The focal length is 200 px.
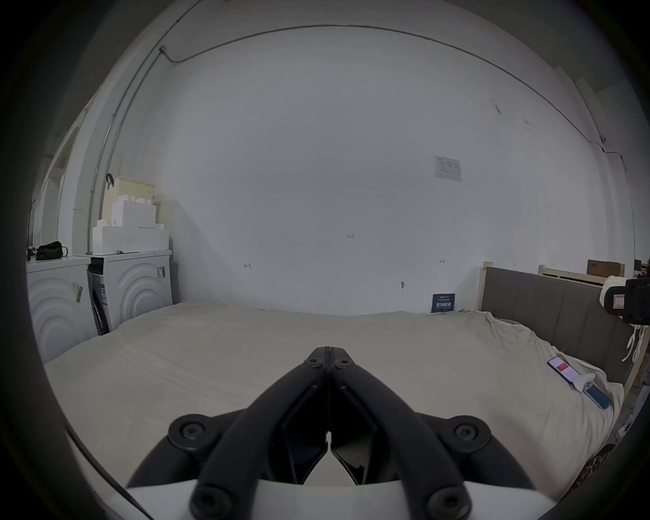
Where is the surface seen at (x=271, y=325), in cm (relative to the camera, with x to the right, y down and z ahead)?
(-26.2, 31.8, 91.4)

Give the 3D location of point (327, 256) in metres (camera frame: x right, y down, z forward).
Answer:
(0.018, -0.022, 1.184)

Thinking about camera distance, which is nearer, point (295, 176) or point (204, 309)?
point (204, 309)

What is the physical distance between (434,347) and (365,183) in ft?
3.177

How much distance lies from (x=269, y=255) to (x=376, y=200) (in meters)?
0.737

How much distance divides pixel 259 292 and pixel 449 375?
1.116 metres

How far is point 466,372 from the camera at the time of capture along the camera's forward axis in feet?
1.560

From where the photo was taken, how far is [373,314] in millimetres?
1188

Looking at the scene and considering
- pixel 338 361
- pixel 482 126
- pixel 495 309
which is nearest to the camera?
pixel 338 361

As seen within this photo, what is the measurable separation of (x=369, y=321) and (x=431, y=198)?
85.4 centimetres

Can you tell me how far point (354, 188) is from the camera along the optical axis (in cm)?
115.0

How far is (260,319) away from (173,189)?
4.109ft

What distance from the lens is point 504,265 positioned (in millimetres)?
1106

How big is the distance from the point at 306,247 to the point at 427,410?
1.013 m

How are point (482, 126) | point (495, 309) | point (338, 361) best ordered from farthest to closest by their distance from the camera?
point (482, 126) > point (495, 309) > point (338, 361)

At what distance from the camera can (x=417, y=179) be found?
3.676 feet

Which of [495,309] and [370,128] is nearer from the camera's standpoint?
[495,309]

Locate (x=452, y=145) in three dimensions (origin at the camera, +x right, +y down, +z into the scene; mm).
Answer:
(905, -826, 1079)

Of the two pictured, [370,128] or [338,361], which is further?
[370,128]

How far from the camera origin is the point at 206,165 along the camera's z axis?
119.8 centimetres

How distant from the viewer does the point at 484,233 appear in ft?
3.634

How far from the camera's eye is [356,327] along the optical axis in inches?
37.11

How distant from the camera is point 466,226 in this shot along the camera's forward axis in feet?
3.662
